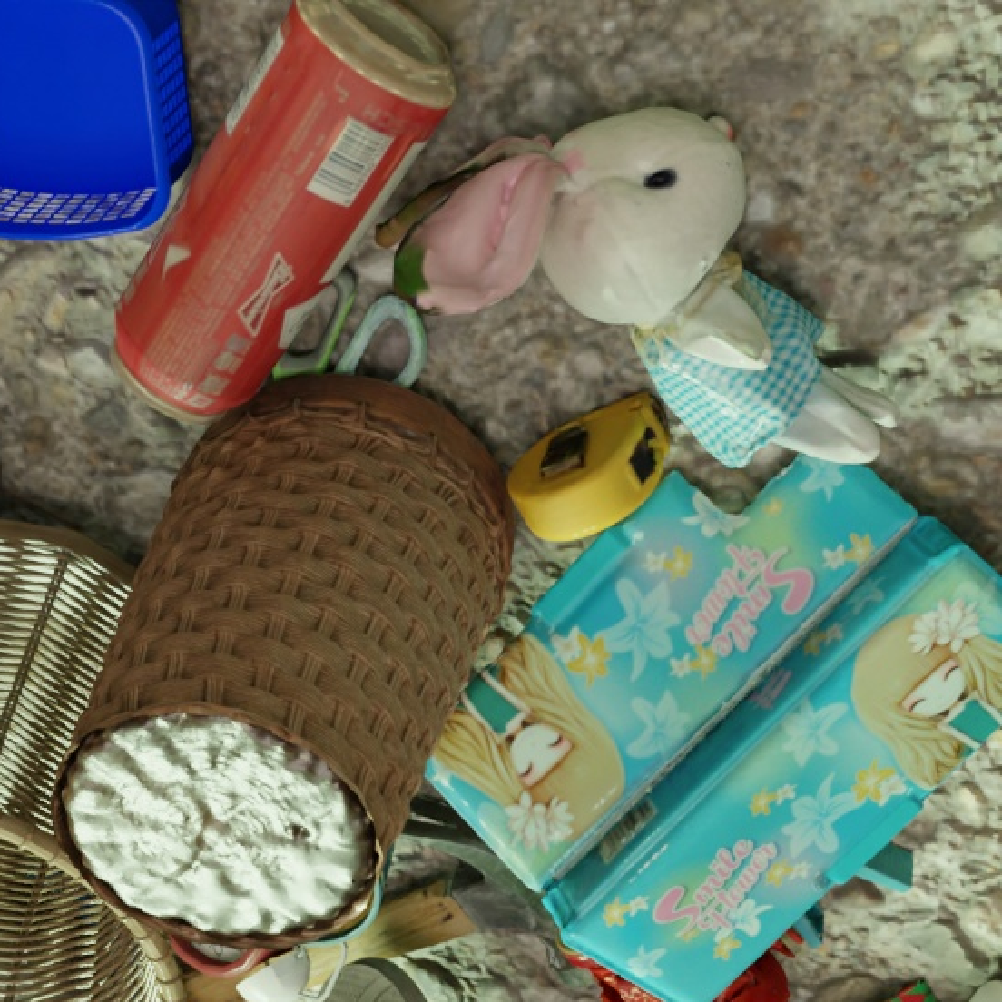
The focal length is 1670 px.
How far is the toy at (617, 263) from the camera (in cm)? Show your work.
Edge pixels: (399, 210), (878, 457)
Physical size ≈ 19.4 cm
Size in the image = sqrt((878 - 399)^2 + (457 - 210)^2) = 539 px
Distance from the camera = focal length * physical size / size in the image = 1670 * 19.4 / 539 = 60.1 cm
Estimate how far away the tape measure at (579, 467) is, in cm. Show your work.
Edge pixels: (516, 511), (670, 434)
Physical size ≈ 7.0 cm
Size in the image = sqrt((670 - 516)^2 + (511 - 434)^2) = 172 px
Distance from the camera = focal length * physical size / size in the image = 1670 * 7.0 / 172 = 68.0 cm
